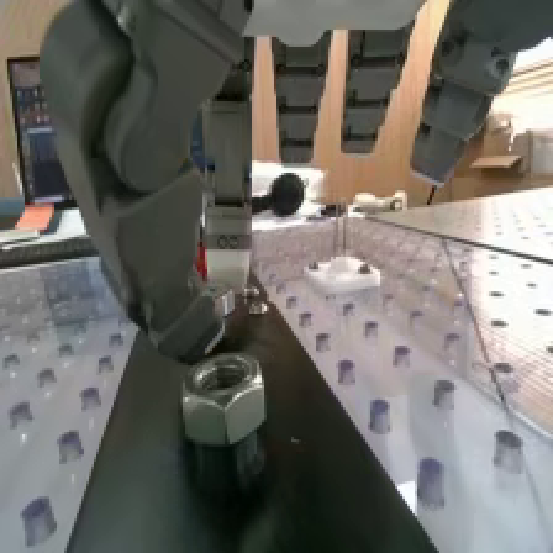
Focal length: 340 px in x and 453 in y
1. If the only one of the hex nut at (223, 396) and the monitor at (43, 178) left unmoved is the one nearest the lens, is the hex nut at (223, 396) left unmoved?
yes
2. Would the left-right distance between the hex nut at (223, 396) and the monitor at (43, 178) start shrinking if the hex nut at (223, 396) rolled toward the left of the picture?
yes
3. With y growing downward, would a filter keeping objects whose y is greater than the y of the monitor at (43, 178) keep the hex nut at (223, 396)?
yes
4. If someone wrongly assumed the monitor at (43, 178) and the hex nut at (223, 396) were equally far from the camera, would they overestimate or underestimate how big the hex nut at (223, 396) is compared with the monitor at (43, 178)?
overestimate
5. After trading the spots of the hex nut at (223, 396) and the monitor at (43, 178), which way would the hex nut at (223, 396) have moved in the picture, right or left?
left
